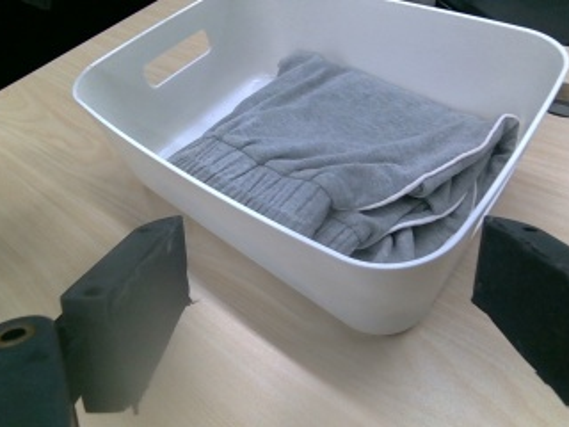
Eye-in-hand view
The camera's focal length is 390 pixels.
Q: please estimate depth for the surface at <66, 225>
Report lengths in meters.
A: 0.316 m
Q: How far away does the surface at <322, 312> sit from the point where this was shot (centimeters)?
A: 23.8 cm
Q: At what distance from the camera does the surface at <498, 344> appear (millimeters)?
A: 210 mm
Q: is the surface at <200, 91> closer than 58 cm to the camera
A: Yes
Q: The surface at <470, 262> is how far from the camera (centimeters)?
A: 24.3 cm
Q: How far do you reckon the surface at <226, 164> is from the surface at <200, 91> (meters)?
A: 0.134 m
